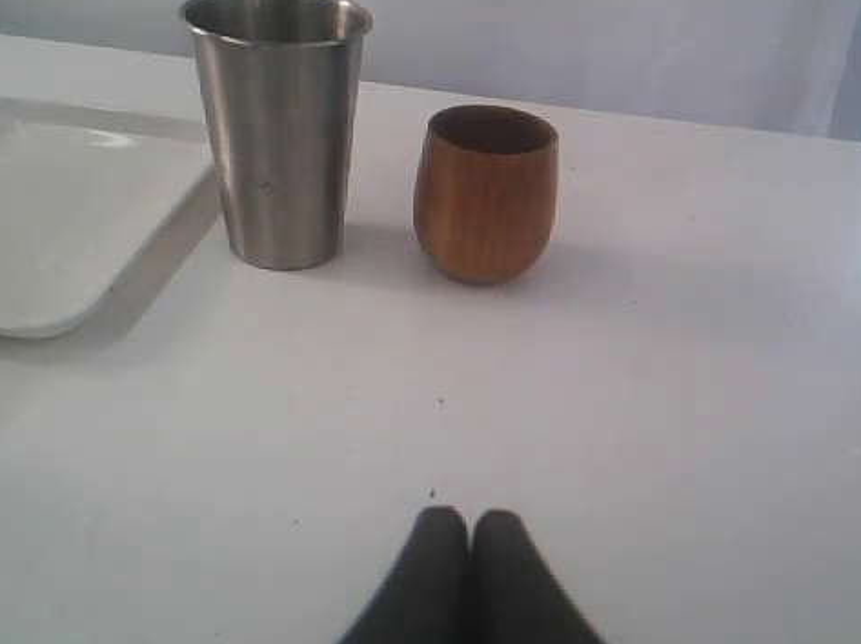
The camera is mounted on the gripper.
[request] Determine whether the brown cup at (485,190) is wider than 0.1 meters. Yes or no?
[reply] No.
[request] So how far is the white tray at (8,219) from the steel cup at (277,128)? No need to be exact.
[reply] 19 centimeters.
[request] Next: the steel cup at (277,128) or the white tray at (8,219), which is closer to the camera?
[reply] The steel cup.
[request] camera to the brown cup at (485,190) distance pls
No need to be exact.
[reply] 45 centimeters.
